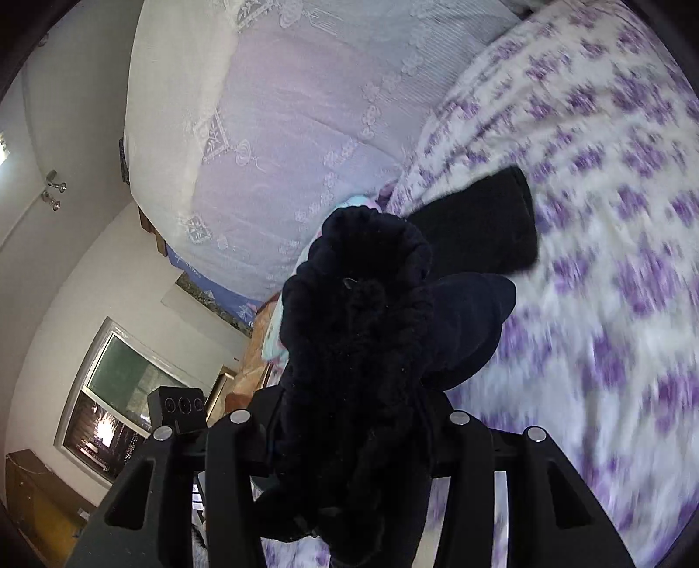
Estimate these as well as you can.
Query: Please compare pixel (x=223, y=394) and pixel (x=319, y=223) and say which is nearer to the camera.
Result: pixel (x=319, y=223)
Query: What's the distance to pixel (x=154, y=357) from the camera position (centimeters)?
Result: 153.6
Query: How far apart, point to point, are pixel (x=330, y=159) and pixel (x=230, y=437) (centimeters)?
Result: 67.1
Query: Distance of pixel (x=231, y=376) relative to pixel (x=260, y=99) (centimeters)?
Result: 170.5
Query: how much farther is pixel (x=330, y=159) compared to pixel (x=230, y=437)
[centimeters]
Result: 54.7
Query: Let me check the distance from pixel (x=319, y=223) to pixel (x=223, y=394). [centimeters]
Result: 145.8
